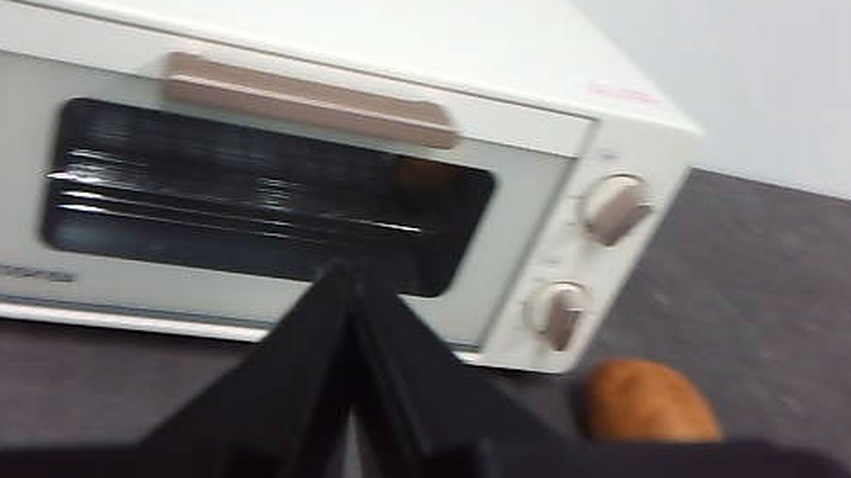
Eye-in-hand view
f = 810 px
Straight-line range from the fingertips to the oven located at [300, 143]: 27.1 cm.
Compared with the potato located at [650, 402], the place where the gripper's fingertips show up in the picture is higher.
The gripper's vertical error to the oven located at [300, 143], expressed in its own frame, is 7.5 cm down.
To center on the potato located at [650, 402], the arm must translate right.
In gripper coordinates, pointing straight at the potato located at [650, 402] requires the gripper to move down.
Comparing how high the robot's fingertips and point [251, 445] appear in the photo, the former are higher.
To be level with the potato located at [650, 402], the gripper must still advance 26.9 cm.
